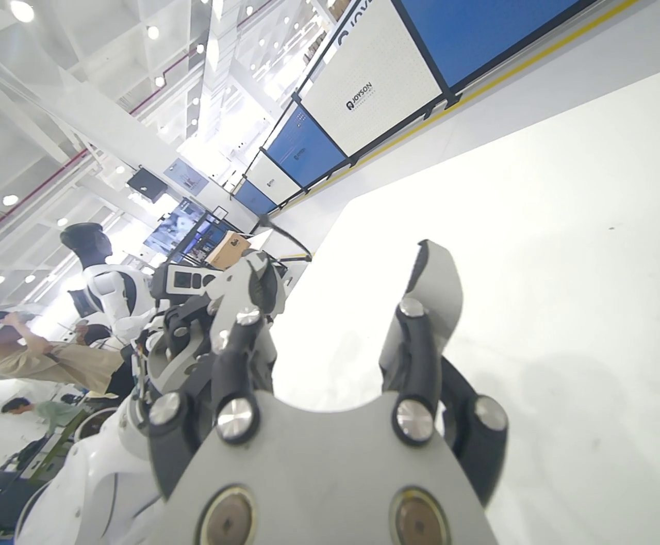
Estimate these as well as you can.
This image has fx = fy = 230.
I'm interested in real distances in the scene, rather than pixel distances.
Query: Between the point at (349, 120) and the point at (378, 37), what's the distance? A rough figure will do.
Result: 769 mm.
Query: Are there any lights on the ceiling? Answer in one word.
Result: Yes
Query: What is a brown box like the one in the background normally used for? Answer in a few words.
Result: Storing or carrying things
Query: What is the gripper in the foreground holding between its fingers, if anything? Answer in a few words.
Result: Nothing, it's empty
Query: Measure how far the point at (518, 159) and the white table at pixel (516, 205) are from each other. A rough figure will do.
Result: 93 mm.
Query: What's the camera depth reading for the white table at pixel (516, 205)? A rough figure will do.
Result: 292 mm.
